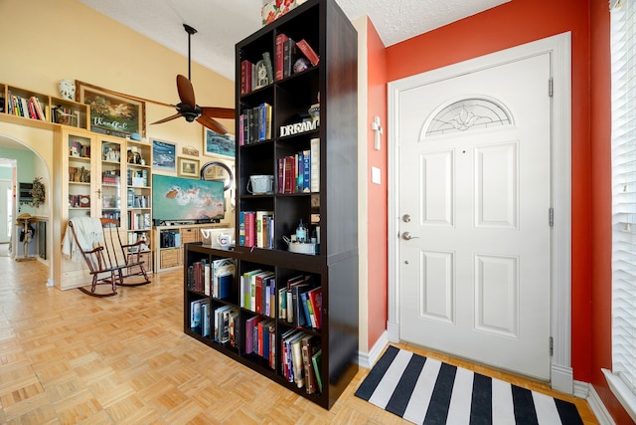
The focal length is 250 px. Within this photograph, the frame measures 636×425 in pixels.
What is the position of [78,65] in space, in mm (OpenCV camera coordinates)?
(-3383, -2073, 3482)

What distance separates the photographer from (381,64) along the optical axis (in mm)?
2100

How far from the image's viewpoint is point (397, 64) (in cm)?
216

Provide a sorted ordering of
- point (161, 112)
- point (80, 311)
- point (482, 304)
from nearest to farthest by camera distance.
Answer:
point (482, 304)
point (80, 311)
point (161, 112)

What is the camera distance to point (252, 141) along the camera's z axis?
1772mm

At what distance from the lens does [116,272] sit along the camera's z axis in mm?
3982

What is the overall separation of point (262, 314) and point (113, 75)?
4.48 m

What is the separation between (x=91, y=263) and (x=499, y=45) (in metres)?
5.09

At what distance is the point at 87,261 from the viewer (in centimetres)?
322

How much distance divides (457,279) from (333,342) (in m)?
1.11

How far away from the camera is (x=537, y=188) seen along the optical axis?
5.37 feet

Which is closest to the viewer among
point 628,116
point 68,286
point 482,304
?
point 628,116

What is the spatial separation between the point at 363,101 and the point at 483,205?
3.84 feet

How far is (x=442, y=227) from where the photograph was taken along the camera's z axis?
1949mm

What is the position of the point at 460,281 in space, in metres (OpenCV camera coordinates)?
(1.09, 0.52, 1.88)

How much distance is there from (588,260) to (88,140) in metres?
5.53

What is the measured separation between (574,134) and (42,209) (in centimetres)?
834

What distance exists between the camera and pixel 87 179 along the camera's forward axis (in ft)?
11.7

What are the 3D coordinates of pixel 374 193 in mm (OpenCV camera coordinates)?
(438, -147, 1928)

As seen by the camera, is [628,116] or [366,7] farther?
[366,7]

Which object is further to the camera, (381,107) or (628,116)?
(381,107)

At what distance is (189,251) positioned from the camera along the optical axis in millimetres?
2211

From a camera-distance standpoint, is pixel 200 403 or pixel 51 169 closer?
pixel 200 403
